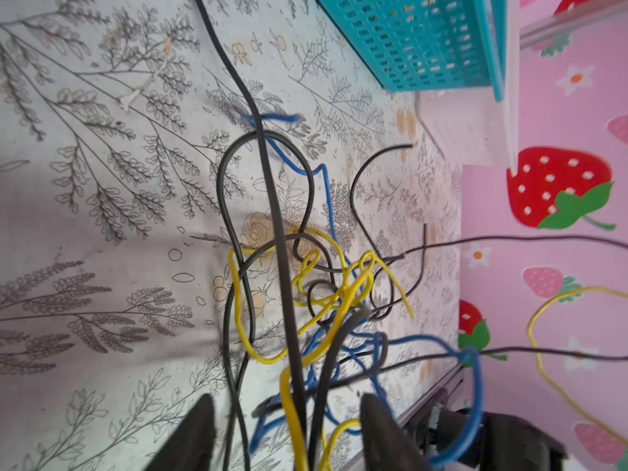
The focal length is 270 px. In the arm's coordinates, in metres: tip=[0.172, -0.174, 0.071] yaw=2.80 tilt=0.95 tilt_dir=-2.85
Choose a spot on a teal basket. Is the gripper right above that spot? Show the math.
Teal basket: at (427, 41)
Spot straight below the gripper: (286, 410)
Gap right in the picture ≈ 0.159 m
Gap up in the picture ≈ 0.210 m
Picture right, in the arm's axes = (cos(yaw), sin(yaw)) = (cos(2.80), sin(2.80)) = (-0.942, 0.335)
Picture up, in the arm's axes = (-sin(yaw), cos(yaw)) = (-0.335, -0.942)
Move = gap right × picture right + gap up × picture up = 0.159 × (-0.942, 0.335) + 0.210 × (-0.335, -0.942) = (-0.220, -0.145) m
New position = tip + move = (0.172, -0.174) + (-0.220, -0.145) = (-0.048, -0.319) m
Length of the move = √((-0.220)² + (-0.145)²) = 0.263 m
Lined up (within 0.02 m)? 0.263 ≥ 0.02, so no
